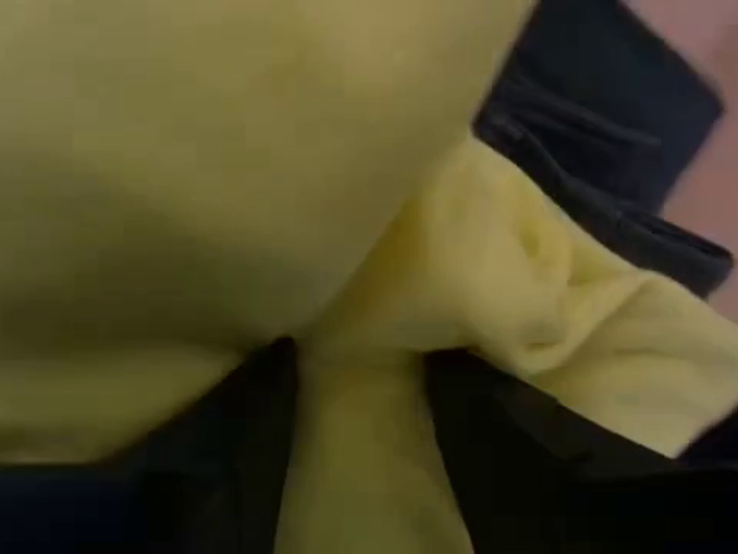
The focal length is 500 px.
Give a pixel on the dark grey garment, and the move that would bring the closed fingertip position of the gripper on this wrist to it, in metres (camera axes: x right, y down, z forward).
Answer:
[628, 231], offset (0.072, -0.033, 0.035)

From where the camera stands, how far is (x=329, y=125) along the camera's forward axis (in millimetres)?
85

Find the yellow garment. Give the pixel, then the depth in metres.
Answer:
(359, 423), 0.104 metres

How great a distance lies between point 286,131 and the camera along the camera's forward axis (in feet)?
0.272

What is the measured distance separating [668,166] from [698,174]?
0.014 meters

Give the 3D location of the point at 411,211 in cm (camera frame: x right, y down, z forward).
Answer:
(0.8, -1.3, 9.8)

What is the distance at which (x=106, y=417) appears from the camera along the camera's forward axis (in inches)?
3.37

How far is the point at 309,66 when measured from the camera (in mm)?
82

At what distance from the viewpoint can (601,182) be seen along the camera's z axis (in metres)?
0.151

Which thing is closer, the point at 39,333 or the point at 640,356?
the point at 39,333

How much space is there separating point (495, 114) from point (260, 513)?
0.110m

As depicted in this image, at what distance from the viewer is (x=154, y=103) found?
2.92 inches

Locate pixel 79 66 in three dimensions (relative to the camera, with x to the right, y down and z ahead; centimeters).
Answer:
(-4.3, -3.1, 7.0)

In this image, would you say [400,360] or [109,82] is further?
[400,360]

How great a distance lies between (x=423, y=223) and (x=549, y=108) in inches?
2.70

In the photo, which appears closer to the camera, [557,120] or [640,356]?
[640,356]

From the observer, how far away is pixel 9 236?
7.2 centimetres

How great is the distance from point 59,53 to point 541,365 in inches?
3.90

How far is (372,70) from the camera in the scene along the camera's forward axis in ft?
0.281
